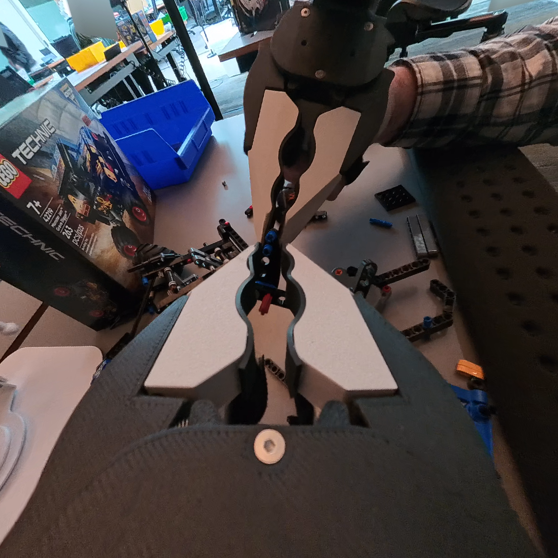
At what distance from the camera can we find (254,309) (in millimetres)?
256

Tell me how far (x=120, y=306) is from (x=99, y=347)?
0.172ft

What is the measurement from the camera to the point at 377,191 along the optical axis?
1.008 ft

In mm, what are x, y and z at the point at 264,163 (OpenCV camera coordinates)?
(-10, -73, 155)

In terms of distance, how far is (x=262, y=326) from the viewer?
0.796 ft

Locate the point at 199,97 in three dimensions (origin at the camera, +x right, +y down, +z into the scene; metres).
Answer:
(-0.166, -0.377, 0.505)

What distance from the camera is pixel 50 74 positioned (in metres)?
3.292

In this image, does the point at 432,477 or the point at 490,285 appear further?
the point at 490,285

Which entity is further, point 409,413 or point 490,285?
point 490,285

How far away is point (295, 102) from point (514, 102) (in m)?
0.213

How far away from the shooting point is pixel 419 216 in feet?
0.853

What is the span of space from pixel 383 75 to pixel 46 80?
198.60 inches

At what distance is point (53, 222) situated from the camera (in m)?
0.206

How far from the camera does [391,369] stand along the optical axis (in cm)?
7.0

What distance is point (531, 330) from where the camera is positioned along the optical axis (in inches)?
6.47

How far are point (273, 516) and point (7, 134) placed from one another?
1.013 ft

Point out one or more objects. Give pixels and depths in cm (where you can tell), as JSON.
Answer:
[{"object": "blue bin", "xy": [167, 136]}, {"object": "printed box", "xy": [54, 200], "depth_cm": 21.5}, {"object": "shiny metal screw", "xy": [269, 446], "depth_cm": 5.3}, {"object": "glossy black plastic beam", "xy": [269, 265], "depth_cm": 14.1}, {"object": "checked cloth sleeve", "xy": [490, 84], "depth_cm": 22.3}, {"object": "half-built chassis", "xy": [180, 265], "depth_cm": 26.8}]

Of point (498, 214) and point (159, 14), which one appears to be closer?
point (498, 214)
